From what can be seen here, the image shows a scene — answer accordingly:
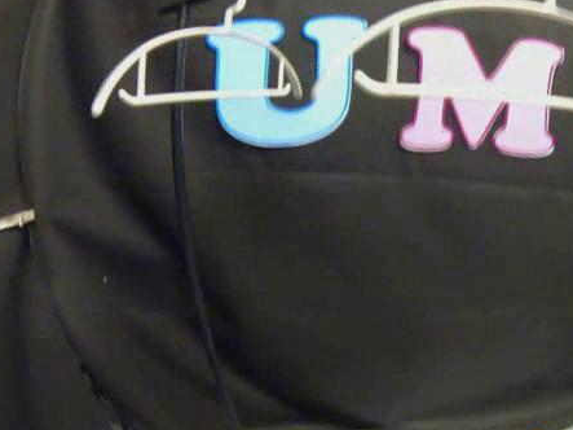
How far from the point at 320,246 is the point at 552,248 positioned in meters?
0.584

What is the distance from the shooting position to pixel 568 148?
79.2cm

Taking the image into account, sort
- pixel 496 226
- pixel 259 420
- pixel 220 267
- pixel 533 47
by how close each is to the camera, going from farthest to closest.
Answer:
pixel 259 420 → pixel 220 267 → pixel 496 226 → pixel 533 47

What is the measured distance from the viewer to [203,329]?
2.488 ft

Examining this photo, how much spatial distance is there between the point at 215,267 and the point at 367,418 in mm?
678

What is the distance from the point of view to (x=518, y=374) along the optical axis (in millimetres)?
988

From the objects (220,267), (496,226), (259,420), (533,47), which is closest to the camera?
(533,47)

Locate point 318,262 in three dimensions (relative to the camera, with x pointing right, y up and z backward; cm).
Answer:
(7.3, -12.3, -94.9)

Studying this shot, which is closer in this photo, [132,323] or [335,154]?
[335,154]

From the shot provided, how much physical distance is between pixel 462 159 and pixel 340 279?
1.374 ft

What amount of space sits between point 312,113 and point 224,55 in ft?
0.802

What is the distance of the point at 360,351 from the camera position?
39.66 inches

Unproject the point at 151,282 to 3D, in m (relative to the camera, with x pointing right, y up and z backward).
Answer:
(-0.361, -0.186, -1.036)

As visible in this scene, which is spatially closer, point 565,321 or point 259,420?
point 565,321

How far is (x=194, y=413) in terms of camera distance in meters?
1.156

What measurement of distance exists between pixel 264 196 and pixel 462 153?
1.470 ft

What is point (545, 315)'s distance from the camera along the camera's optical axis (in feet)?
3.043

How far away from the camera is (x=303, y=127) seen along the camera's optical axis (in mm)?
857

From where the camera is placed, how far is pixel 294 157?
0.883 meters

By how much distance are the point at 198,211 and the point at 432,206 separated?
1.754 feet

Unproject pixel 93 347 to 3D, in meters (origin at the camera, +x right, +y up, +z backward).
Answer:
(-0.582, -0.391, -1.045)

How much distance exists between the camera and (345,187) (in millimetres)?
888

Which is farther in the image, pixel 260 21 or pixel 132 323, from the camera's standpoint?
pixel 132 323
